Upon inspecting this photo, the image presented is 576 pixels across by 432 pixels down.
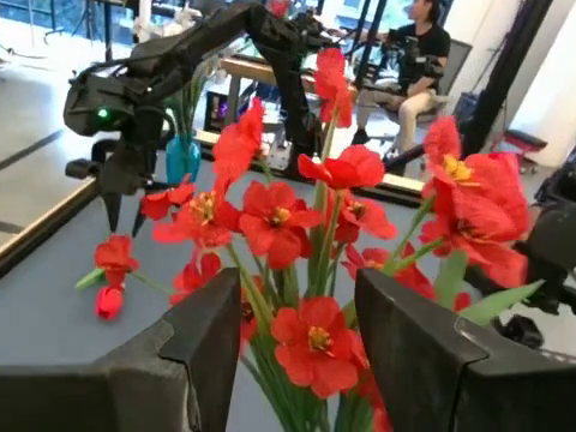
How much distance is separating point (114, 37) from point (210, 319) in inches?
184.99

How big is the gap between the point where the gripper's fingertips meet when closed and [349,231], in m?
0.08

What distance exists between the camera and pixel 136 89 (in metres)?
0.51

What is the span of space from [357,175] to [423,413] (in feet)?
0.30

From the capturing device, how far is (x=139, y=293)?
0.54 meters

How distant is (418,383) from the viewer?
7.4 centimetres

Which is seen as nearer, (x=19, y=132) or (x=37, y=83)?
(x=19, y=132)

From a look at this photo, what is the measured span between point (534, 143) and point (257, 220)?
16.765ft

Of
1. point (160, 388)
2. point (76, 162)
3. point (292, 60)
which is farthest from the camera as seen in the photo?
point (292, 60)

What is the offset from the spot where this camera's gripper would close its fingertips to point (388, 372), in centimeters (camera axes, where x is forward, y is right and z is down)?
(-2.3, 1.9, 1.4)

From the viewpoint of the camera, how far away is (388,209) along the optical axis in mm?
939

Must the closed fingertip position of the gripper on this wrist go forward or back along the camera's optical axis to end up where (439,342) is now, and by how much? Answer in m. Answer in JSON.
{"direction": "back", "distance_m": 0.043}

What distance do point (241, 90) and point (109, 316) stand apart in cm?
193.0

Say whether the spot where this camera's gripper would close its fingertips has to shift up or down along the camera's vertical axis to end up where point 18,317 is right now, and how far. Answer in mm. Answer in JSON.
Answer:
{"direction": "down", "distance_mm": 106}

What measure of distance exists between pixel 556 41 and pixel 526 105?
0.65 metres

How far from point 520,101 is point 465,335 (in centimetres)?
534.6

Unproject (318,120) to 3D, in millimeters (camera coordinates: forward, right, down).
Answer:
(889, 68, -216)

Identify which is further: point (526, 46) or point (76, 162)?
point (526, 46)

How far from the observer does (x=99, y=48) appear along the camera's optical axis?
4.22m

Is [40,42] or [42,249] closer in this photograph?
[42,249]

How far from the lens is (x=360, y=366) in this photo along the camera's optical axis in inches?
6.35

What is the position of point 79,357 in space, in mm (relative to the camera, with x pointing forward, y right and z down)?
(434, -243, 164)

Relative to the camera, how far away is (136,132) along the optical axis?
0.53m

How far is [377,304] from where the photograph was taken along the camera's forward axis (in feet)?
0.30

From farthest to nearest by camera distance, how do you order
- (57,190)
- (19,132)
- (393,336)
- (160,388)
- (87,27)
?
(87,27)
(19,132)
(57,190)
(393,336)
(160,388)

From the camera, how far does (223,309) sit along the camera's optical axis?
0.08m

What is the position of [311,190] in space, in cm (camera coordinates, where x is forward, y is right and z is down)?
(94.0, 5.4, -6.2)
